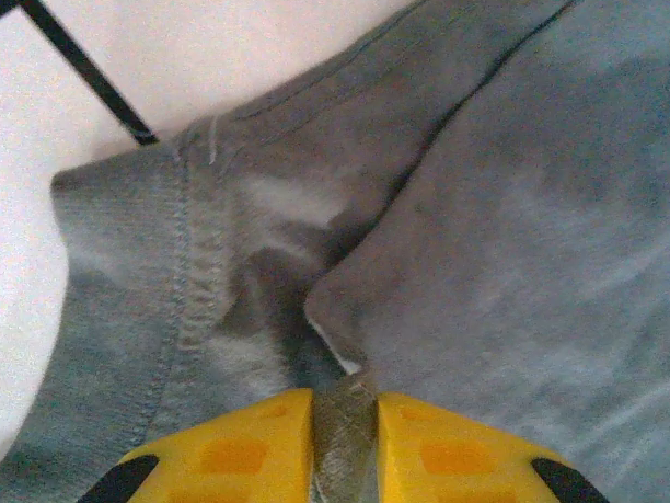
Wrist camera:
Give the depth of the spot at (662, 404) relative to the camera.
15.3 cm.
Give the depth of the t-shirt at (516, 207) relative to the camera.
12.2 cm.
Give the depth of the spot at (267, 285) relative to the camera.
10.4 cm.
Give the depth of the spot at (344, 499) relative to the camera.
8.4 cm.
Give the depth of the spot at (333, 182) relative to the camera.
10.4 cm.
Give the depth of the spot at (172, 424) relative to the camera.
9.9 cm.
